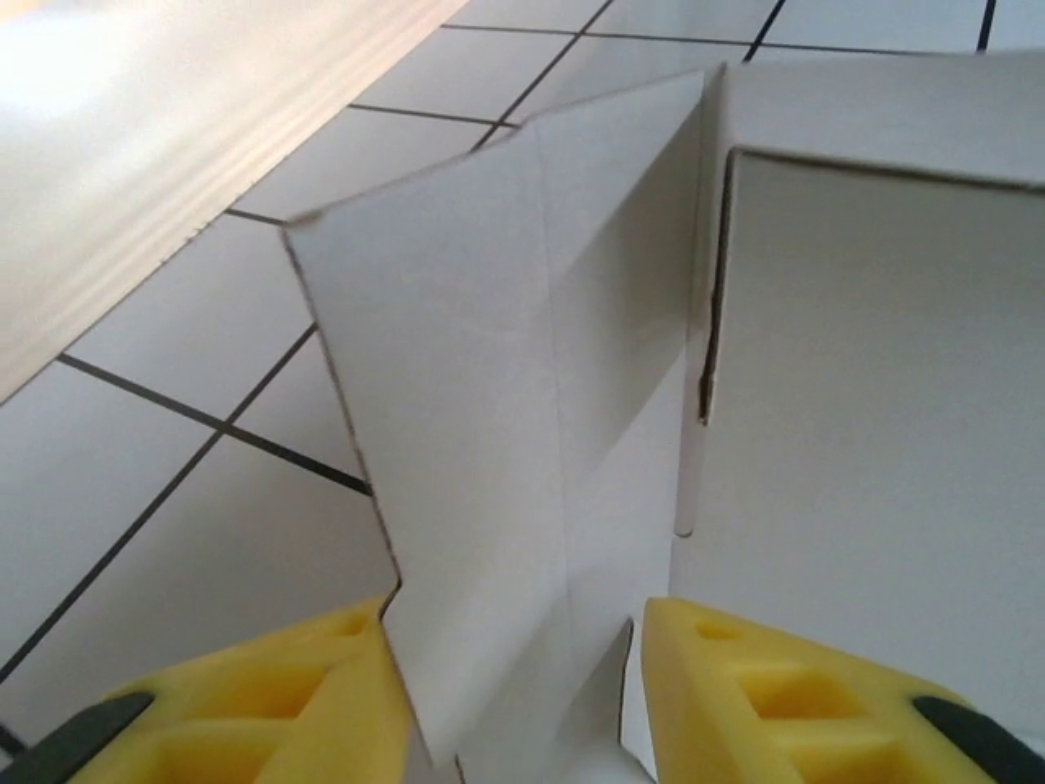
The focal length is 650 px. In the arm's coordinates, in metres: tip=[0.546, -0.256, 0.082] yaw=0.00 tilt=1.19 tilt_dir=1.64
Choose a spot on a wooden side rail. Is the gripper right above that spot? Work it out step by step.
Wooden side rail: pixel (149, 147)
Where the gripper would land: (576, 737)
Offset right in the image ≈ -0.163 m
Offset up in the image ≈ 0.222 m
Image right, in the arm's axes = (cos(yaw), sin(yaw)) = (cos(0.00), sin(0.00)) = (1.000, 0.000)
Image up, in the arm's axes = (-sin(yaw), cos(yaw)) = (0.000, 1.000)
Move = offset right × image right + offset up × image up = -0.163 × (1.000, 0.000) + 0.222 × (0.000, 1.000) = (-0.163, 0.222) m
New position = tip + move = (0.546, -0.256) + (-0.163, 0.222) = (0.383, -0.034) m
Distance to move = √((-0.163)² + 0.222²) = 0.275 m
Lined up (within 0.02 m)? 0.275 ≥ 0.02, so no
